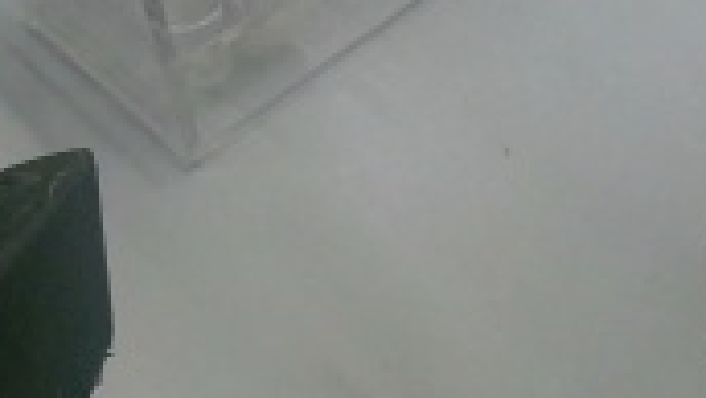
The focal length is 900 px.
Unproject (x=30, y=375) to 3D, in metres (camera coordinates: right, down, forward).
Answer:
(-0.030, 0.016, 0.082)

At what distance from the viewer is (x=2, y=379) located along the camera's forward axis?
7.6 centimetres

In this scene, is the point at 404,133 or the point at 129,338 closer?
the point at 129,338

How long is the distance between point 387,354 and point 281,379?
0.072ft

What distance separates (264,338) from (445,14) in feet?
0.353

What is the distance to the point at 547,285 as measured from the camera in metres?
0.189

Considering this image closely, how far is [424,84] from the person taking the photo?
22.8 cm

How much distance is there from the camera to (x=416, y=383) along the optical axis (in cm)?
17.7

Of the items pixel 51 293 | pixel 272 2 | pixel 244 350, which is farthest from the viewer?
pixel 272 2

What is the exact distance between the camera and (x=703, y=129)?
0.700 ft

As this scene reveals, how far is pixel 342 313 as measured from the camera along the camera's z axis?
187 mm

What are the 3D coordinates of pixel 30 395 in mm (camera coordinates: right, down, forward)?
(-30, 18, 82)

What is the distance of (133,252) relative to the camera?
0.200 m

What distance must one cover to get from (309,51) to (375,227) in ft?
0.191

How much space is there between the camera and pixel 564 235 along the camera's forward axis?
7.74 inches

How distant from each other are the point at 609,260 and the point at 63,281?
0.133 meters

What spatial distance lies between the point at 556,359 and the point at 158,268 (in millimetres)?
87

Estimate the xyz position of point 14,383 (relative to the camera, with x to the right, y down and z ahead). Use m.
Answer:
(-0.030, 0.016, 0.078)

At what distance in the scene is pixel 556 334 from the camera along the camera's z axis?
0.182 m

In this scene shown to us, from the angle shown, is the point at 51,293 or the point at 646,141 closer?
the point at 51,293

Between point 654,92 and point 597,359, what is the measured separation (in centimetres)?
7.7

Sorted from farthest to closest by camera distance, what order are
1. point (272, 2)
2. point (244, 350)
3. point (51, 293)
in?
point (272, 2)
point (244, 350)
point (51, 293)
